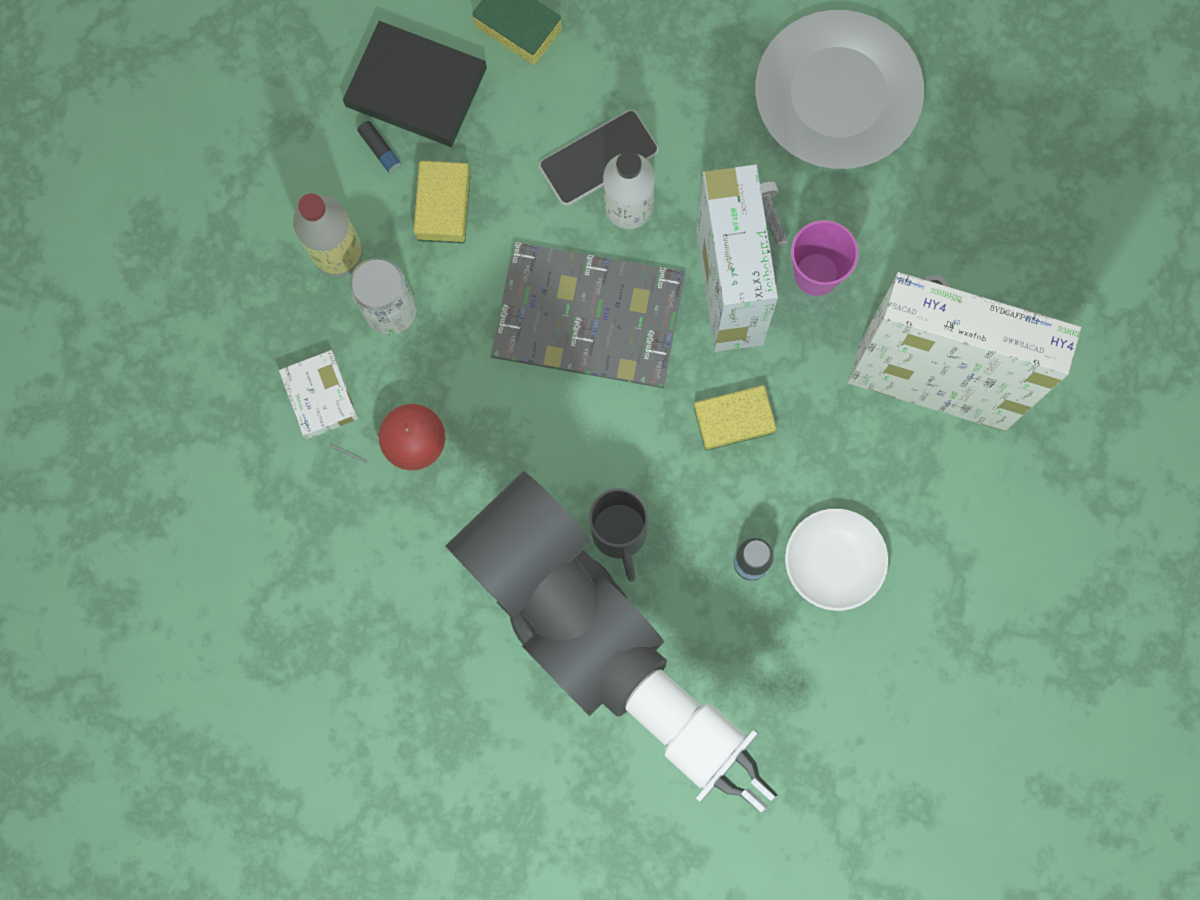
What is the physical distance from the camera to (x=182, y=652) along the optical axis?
2067 mm

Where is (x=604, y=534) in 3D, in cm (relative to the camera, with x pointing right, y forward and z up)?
(0.5, 208.0, -10.3)

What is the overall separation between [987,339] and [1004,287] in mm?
357

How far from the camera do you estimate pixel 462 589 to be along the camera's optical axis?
6.807ft

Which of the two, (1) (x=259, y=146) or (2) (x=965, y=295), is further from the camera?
(1) (x=259, y=146)

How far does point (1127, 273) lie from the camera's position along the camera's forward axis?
2132 millimetres

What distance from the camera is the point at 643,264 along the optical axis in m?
2.15

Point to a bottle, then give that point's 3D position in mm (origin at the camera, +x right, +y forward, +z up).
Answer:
(753, 559), at (178, 1981, -127)

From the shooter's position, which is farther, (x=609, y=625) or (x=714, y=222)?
(x=714, y=222)

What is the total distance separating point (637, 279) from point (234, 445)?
1.778ft

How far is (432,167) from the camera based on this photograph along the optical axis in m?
2.14

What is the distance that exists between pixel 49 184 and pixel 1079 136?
1.31m

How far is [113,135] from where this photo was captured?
2190mm

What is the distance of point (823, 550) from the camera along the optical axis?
2.07m

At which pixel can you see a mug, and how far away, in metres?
(619,526), 2.081 metres

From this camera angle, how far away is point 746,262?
75.35 inches

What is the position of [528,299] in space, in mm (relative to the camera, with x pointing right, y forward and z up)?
(-89, 2130, 188)

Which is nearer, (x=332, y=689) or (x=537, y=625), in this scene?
(x=537, y=625)

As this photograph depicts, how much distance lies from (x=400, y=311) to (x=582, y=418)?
259mm
